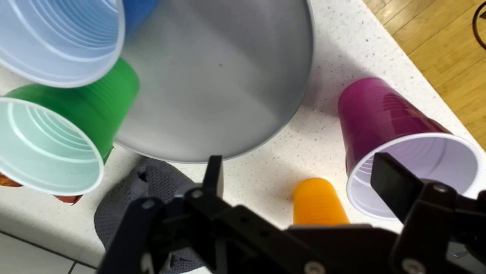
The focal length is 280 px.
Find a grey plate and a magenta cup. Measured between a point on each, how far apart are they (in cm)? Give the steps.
Grey plate: at (218, 53), depth ≈ 27.1 cm
Magenta cup: at (385, 126), depth ≈ 20.1 cm
Difference across the image ≈ 14.7 cm
Depth difference = 27.1 − 20.1 = 7.0 cm
Straight-line distance = √(difference across the image² + depth difference²) = √(14.7² + 7.0²) = 16.3 cm
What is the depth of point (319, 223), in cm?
31.0
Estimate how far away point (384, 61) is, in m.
0.273
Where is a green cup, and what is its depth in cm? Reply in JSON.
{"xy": [70, 110], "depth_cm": 18.6}
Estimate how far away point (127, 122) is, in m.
0.324
